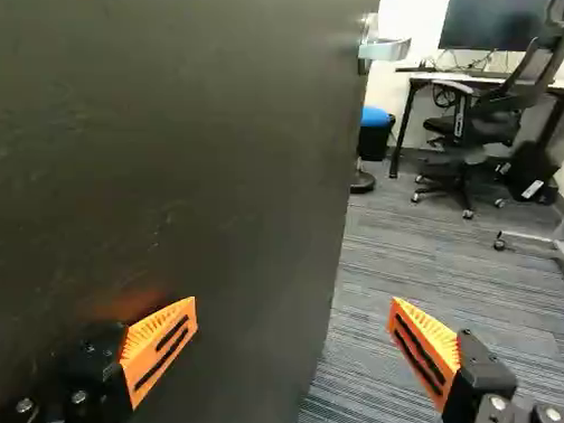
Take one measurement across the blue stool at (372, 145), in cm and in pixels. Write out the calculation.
True span ≈ 60.5 cm
Edge pixels: (365, 191), (379, 109)
Span in pixels = √((379 - 365)² + (191 - 109)²) = 83 px
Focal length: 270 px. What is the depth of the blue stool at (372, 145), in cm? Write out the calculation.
Distance from the camera = focal length × true span / span in pixels = 270 × 60.5 / 83 = 196.8 cm
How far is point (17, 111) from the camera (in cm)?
10.0
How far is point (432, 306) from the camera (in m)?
1.251
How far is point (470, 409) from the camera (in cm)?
10.6
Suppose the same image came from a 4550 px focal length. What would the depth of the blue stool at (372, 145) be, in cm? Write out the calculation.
Distance from the camera = focal length × true span / span in pixels = 4550 × 60.5 / 83 = 3316.6 cm
